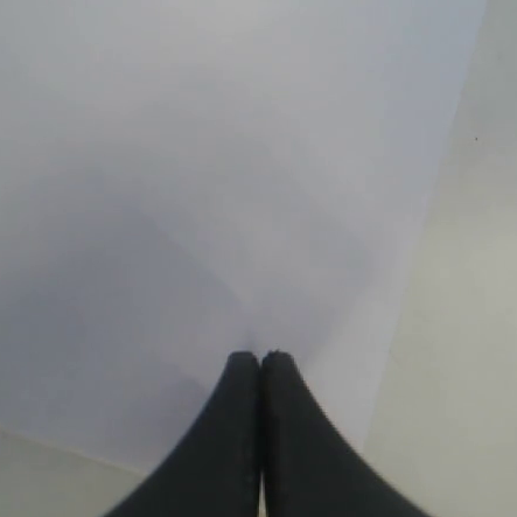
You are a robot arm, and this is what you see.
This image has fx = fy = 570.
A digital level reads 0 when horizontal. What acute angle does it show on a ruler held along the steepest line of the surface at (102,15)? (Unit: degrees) 1
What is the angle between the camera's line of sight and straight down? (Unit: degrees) 34
